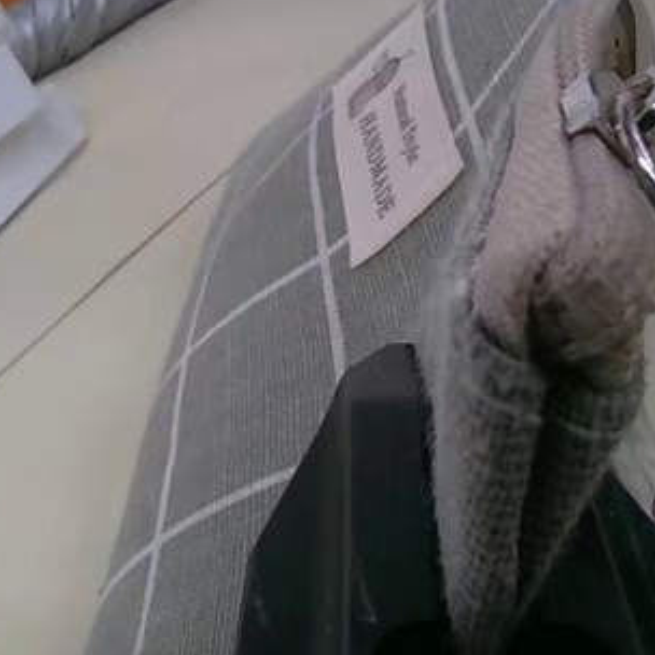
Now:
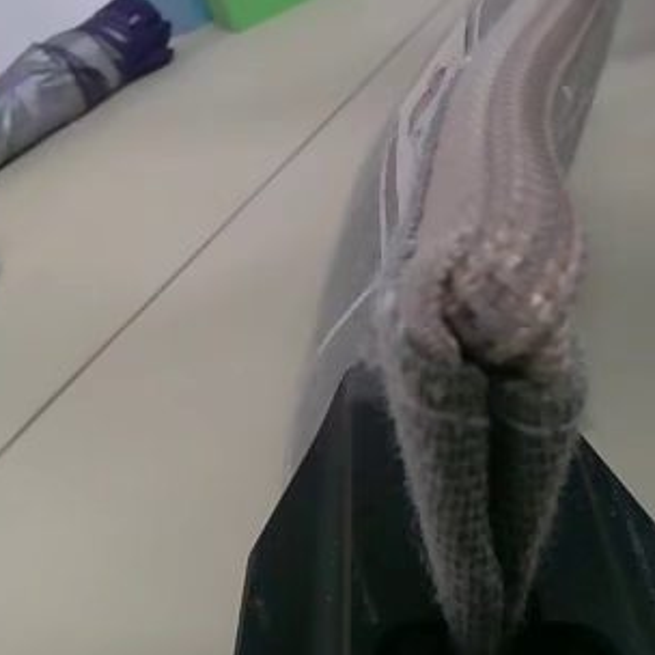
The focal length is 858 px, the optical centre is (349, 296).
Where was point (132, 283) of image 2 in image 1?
[217, 149]
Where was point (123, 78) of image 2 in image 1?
out of view
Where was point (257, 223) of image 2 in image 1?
hidden
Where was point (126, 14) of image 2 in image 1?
out of view
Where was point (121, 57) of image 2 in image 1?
out of view
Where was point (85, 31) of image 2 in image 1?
out of view
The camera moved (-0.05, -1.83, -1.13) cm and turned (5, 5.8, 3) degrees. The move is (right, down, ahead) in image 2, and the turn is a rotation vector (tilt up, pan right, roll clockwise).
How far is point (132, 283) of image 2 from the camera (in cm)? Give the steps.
Same point in image 1: (217, 149)
Lens distortion: small
Corrected for the turn = (217, 149) rotated by (-5, -5.8, -3) degrees = (123, 232)
Parallax in y = 232 − 283 = -51 px
Pixels from centre = 232 − 296 = -64 px
Depth = (focal length × move down − pixels from centre × move ahead) / parallax = (858 × (-1.83) − (-64) × (-1.13)) / (-51) = (-1570.14 − 72.32) / (-51) = -1642.46 / (-51) = 32.2 cm
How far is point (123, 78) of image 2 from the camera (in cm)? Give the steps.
Same point in image 1: out of view, so can't triangulate
Depth ≈ 55.1 cm
